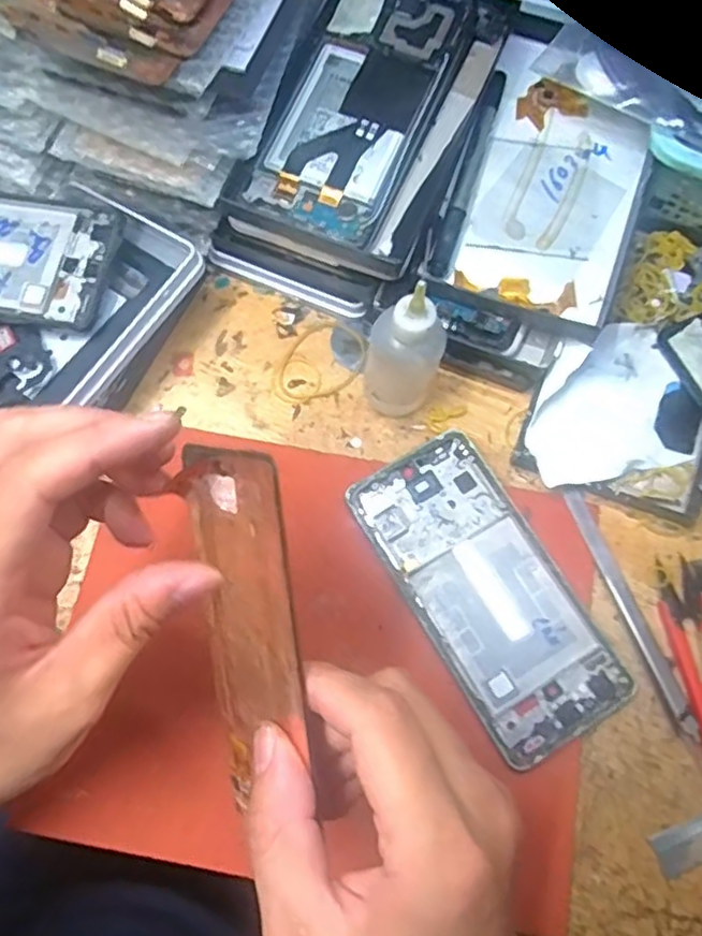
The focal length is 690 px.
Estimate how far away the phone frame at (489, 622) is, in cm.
34.4
